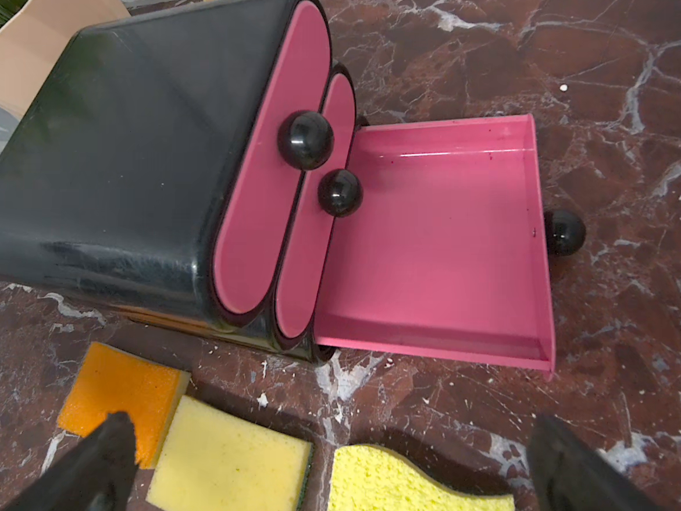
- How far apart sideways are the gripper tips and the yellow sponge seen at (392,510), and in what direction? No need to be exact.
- right 4 centimeters
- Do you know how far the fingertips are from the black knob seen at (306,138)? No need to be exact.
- roughly 14 centimeters
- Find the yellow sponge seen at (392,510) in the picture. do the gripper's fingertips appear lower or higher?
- higher
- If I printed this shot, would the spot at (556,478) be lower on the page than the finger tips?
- yes
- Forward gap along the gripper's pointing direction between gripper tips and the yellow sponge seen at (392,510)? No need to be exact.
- roughly 7 centimeters
